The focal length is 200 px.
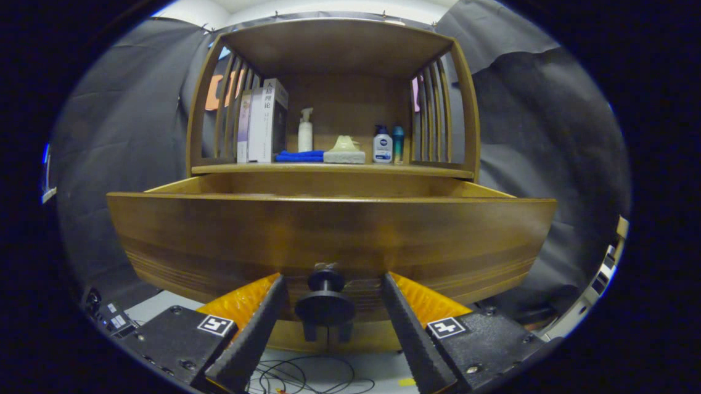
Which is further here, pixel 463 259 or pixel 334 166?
pixel 334 166

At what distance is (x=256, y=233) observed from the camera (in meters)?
0.13

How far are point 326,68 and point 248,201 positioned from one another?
2.134 feet

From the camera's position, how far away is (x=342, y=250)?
136 mm

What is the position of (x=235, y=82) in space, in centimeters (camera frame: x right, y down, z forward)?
(-30.9, -36.5, 38.2)

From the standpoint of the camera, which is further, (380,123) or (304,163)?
(380,123)

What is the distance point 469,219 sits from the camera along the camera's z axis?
0.461 feet

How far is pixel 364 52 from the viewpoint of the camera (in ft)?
1.36

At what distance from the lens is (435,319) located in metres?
0.08

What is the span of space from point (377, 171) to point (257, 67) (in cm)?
58.0

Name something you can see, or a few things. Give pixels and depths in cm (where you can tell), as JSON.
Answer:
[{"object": "sponge-like block", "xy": [345, 156], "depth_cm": 33.3}, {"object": "drawer knob", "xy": [325, 301]}, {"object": "pump bottle", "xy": [305, 132], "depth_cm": 58.3}]

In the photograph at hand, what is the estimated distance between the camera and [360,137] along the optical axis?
25.53 inches

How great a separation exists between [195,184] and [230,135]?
0.23 metres

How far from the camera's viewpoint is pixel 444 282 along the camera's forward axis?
0.15 metres

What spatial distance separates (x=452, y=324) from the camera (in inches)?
2.47

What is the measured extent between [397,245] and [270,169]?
246 millimetres

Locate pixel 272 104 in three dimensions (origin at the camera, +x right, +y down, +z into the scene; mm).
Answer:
(-203, -282, 441)

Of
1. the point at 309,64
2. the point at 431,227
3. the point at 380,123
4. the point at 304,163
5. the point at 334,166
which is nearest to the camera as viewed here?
the point at 431,227
